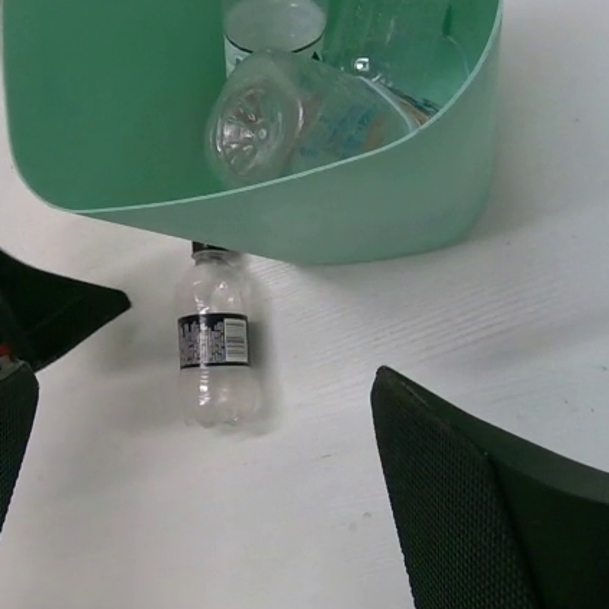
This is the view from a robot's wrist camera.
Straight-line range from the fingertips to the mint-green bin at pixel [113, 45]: 9 inches.
